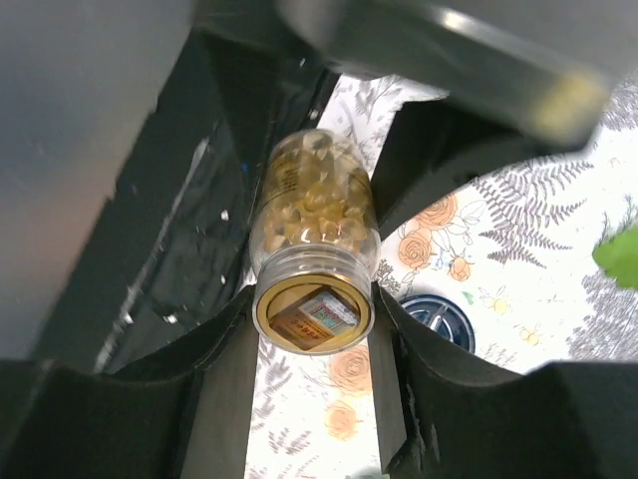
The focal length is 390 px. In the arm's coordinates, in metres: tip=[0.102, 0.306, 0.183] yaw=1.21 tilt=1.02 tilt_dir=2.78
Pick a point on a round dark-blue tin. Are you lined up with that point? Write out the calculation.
Round dark-blue tin: pixel (455, 328)
Where the gripper would land if lowered vertically: (315, 294)
Offset right in the picture ≈ 0.106 m
Offset up in the picture ≈ -0.022 m
Picture right, in the arm's axes = (cos(yaw), sin(yaw)) = (cos(1.21), sin(1.21)) = (0.353, 0.936)
Picture up, in the arm's axes = (-sin(yaw), cos(yaw)) = (-0.936, 0.353)
Move = offset right * picture right + offset up * picture up = 0.106 * (0.353, 0.936) + (-0.022) * (-0.936, 0.353) = (0.058, 0.091) m
Goal = tip + move = (0.102, 0.306) + (0.058, 0.091) = (0.160, 0.397) m
Length of the move = sqrt(0.058^2 + 0.091^2) = 0.108 m
Lined up (within 0.02 m)? 0.108 >= 0.02, so no
